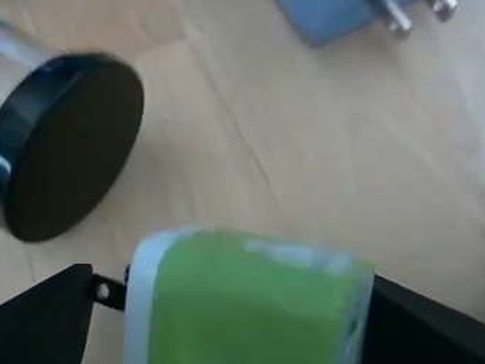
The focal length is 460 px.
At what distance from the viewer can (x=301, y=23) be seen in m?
0.138

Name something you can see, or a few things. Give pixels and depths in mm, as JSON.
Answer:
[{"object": "small green charger block", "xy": [248, 337], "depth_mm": 74}]

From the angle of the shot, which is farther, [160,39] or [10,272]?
[160,39]

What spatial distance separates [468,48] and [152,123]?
0.301 feet

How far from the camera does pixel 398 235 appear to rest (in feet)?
0.403

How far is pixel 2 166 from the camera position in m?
0.082

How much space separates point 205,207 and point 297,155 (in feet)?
0.095

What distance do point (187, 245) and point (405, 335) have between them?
1.65 inches

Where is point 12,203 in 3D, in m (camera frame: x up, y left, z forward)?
(-0.004, 0.046, 0.086)

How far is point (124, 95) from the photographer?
10.5cm

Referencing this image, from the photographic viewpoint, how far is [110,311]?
113 millimetres

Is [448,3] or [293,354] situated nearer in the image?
[293,354]

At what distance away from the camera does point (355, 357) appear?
9.0cm

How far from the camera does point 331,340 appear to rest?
7.2 centimetres

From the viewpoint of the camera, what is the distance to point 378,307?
94 mm

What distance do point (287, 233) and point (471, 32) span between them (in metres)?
0.080

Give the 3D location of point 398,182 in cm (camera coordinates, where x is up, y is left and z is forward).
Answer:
(0.0, -4.0, 12.8)

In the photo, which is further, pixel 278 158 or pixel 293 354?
pixel 278 158
